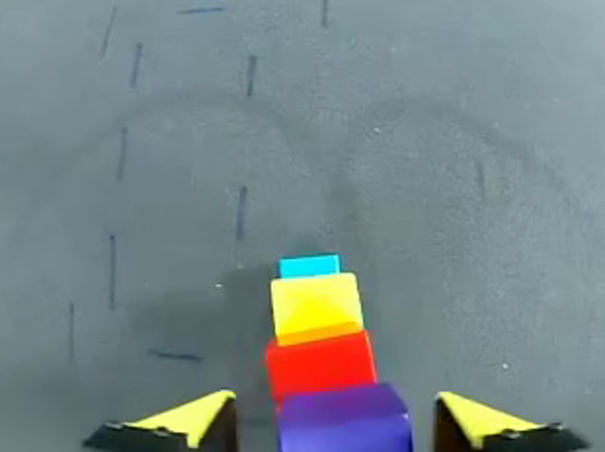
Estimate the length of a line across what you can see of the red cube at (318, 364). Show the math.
True span ≈ 3.0 cm
Edge pixels: (270, 375), (371, 353)
Apparent span = √((371 - 270)² + (375 - 353)²) = 103 px
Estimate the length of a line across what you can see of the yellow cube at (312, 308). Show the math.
True span ≈ 3.2 cm
Edge pixels: (273, 313), (360, 304)
Apparent span = √((360 - 273)² + (313 - 304)²) = 87 px
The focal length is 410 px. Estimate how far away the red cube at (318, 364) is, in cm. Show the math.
Depth = focal length × true span / apparent span = 410 × 3.0 / 103 = 11.9 cm
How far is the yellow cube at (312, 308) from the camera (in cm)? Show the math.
Depth = focal length × true span / apparent span = 410 × 3.2 / 87 = 15.1 cm
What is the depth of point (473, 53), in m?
0.251
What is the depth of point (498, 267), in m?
0.239
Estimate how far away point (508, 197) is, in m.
0.243
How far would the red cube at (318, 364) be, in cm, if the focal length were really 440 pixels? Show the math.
Depth = focal length × true span / apparent span = 440 × 3.0 / 103 = 12.8 cm
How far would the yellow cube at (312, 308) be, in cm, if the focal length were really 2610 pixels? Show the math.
Depth = focal length × true span / apparent span = 2610 × 3.2 / 87 = 96.0 cm
